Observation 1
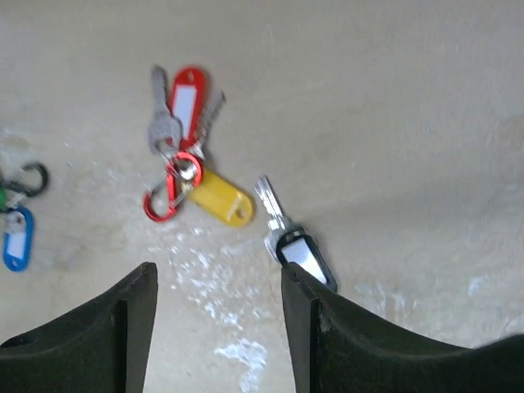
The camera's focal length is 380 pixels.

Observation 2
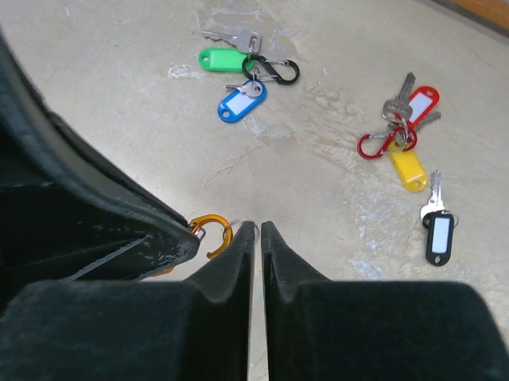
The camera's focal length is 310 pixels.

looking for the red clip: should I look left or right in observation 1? left
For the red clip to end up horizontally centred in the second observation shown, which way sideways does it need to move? left
